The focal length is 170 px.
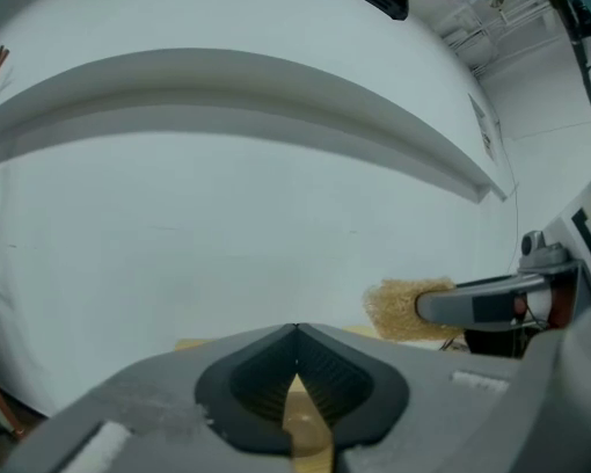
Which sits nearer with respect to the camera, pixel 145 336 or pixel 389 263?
pixel 145 336

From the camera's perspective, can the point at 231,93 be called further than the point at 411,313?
Yes

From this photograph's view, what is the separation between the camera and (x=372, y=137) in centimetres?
58.0

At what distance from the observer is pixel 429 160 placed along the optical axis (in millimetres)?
703

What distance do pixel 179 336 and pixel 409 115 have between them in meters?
0.995

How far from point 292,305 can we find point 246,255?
0.657ft

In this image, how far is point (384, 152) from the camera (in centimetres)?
59.9

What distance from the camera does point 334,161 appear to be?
52.8 centimetres

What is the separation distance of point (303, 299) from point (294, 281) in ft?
0.212

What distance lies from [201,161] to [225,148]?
7.3 cm

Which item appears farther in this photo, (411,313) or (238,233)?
(238,233)

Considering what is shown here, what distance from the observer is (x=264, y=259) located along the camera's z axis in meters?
0.468

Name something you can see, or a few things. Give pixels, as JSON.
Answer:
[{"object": "scrubber", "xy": [398, 308]}]

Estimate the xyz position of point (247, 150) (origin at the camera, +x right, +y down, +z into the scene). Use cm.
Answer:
(-13.1, -23.7, 43.8)

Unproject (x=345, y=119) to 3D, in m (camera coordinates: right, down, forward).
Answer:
(0.181, -0.412, 0.539)

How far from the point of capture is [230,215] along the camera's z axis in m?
0.433

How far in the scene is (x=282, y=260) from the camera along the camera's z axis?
1.587 ft

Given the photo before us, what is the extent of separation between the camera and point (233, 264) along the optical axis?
1.444 ft
